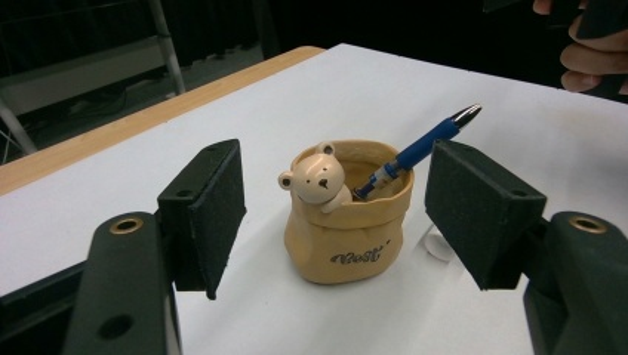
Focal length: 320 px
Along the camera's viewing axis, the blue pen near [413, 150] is 192 millimeters out.
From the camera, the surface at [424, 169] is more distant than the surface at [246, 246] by 73 millimeters.
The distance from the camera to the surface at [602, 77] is 238 millimeters.
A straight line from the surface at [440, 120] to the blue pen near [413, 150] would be 240 millimeters long.
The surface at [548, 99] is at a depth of 437 millimeters.
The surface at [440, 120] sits 403 millimeters from the camera.
